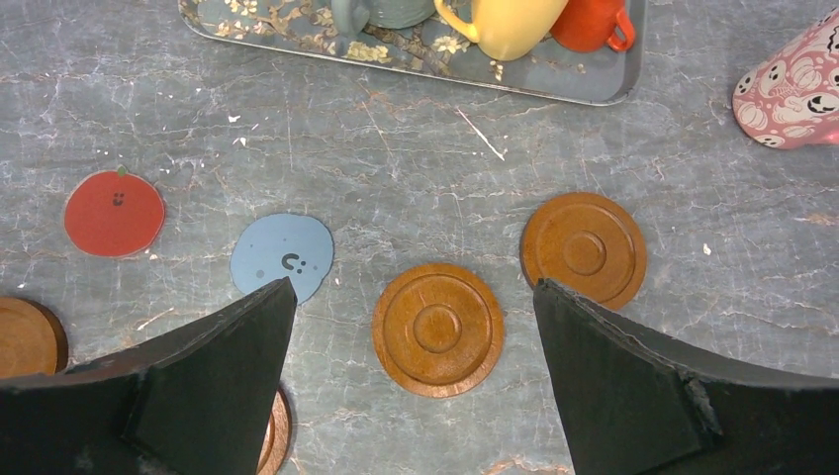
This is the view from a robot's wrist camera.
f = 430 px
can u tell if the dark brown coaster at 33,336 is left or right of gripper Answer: My answer: left.
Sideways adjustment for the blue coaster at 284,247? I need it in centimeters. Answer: 11 cm left to line up with the blue coaster at 284,247.
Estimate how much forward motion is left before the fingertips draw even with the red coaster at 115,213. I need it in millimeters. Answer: The red coaster at 115,213: 174 mm.
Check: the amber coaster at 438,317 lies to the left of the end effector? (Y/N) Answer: N.
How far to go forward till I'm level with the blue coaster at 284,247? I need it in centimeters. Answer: Looks like 15 cm.
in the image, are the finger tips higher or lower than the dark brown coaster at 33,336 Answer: In the image, the finger tips appear higher than the dark brown coaster at 33,336.
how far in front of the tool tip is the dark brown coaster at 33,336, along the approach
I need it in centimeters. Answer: About 7 cm along the axis.
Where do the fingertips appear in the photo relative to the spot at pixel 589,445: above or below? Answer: The fingertips appear above the spot at pixel 589,445 in the photo.
